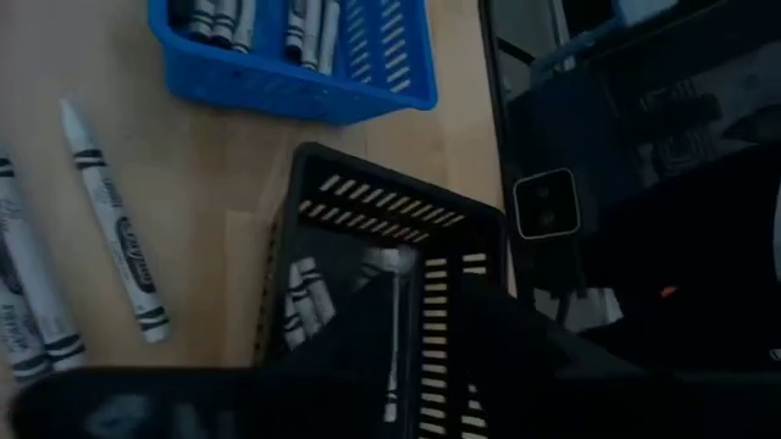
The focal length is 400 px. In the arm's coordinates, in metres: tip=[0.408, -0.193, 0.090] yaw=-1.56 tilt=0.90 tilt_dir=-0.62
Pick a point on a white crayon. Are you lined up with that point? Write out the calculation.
White crayon: pixel (88, 156)
Where the gripper would land if it went straight down: (303, 317)
Gap right in the image: about -0.087 m
Gap up in the image: about 0.051 m
Image right, in the arm's axes = (cos(yaw), sin(yaw)) = (cos(-1.56), sin(-1.56)) = (0.011, -1.000)
Image up, in the arm's axes = (-sin(yaw), cos(yaw)) = (1.000, 0.011)
Move = gap right * image right + gap up * image up = -0.087 * (0.011, -1.000) + 0.051 * (1.000, 0.011) = (0.050, 0.088) m
Target = tip + move = (0.408, -0.193) + (0.050, 0.088) = (0.458, -0.105) m
Length of the move = sqrt(0.050^2 + 0.088^2) = 0.101 m
Lined up (within 0.02 m)? 0.101 >= 0.02, so no
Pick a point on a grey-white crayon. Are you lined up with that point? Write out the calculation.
Grey-white crayon: pixel (313, 38)
Where the gripper would land if it went straight down: (303, 317)
Gap right in the image: about -0.012 m (measured in the arm's xy plane; from this camera angle, the point appears right of the landing spot)
Gap up in the image: about 0.139 m
Image right, in the arm's axes = (cos(yaw), sin(yaw)) = (cos(-1.56), sin(-1.56)) = (0.011, -1.000)
Image up, in the arm's axes = (-sin(yaw), cos(yaw)) = (1.000, 0.011)
Move = gap right * image right + gap up * image up = -0.012 * (0.011, -1.000) + 0.139 * (1.000, 0.011) = (0.139, 0.014) m
Target = tip + move = (0.408, -0.193) + (0.139, 0.014) = (0.547, -0.179) m
Length of the move = sqrt(0.139^2 + 0.014^2) = 0.140 m
Lined up (within 0.02 m)? 0.140 >= 0.02, so no
